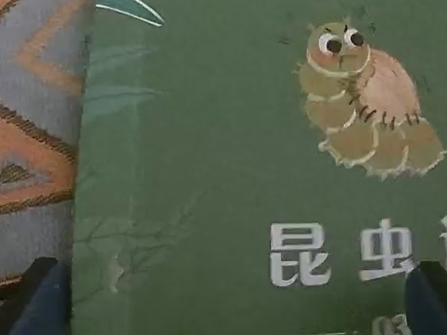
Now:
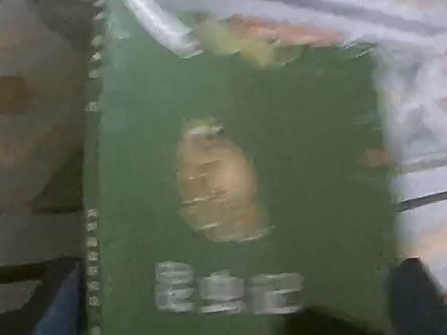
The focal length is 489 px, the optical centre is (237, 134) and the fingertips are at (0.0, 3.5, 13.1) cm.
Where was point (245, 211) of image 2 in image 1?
[405, 135]
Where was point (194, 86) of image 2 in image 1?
out of view
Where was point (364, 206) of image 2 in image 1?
out of view
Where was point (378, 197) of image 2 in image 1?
out of view
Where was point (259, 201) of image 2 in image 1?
[422, 120]
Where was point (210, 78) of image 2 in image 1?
out of view
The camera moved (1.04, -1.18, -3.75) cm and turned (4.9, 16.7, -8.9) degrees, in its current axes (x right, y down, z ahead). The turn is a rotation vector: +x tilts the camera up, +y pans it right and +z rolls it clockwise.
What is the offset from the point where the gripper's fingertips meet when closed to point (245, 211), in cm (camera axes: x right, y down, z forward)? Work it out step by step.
Same point in image 1: (405, 135)
Lens distortion: too large to triangulate
Depth ≈ 19.1 cm
Right of the camera = (x − centre x) × depth / focal length = (245 − 237) × 19.1 / 489 = 0.3 cm
Down from the camera = (y − centre y) × depth / focal length = (211 − 134) × 19.1 / 489 = 3.0 cm
From the fingertips = (right, down, depth) − fingertips = (0.3, 3.0, 19.1) − (0.0, 3.5, 13.1) = (0.3, -0.5, 6.0) cm
Is that point where the fingertips would close? no
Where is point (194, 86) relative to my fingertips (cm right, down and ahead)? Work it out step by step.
Same point in image 1: out of view, so can't triangulate
Depth ≈ 20.1 cm
Right of the camera = (x − centre x) × depth / focal length = (194 − 237) × 20.1 / 489 = -1.8 cm
Down from the camera = (y − centre y) × depth / focal length = (86 − 134) × 20.1 / 489 = -2.0 cm
From the fingertips = (right, down, depth) − fingertips = (-1.8, -2.0, 20.1) − (0.0, 3.5, 13.1) = (-1.8, -5.5, 7.0) cm
Is that point where the fingertips would close? no
